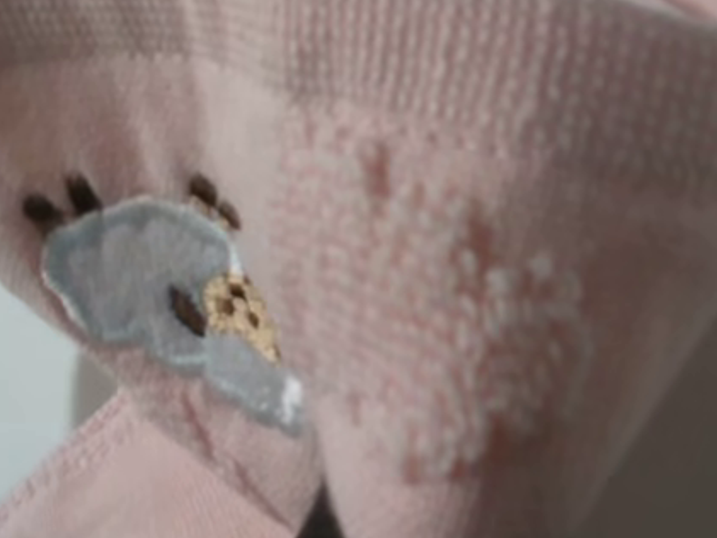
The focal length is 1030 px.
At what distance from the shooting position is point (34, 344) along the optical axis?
0.299 meters

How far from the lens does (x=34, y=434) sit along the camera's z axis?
29.8 centimetres

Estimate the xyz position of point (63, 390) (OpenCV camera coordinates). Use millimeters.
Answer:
(-80, 33, 290)

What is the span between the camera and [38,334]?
0.299 m

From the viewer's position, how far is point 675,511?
0.168 meters

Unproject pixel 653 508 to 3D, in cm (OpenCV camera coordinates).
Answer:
(4.8, 3.9, 17.0)

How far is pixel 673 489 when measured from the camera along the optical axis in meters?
0.168

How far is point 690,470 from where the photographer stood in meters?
0.166

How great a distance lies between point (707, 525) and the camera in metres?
0.164

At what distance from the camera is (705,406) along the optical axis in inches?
6.49

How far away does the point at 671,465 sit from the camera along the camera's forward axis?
168mm
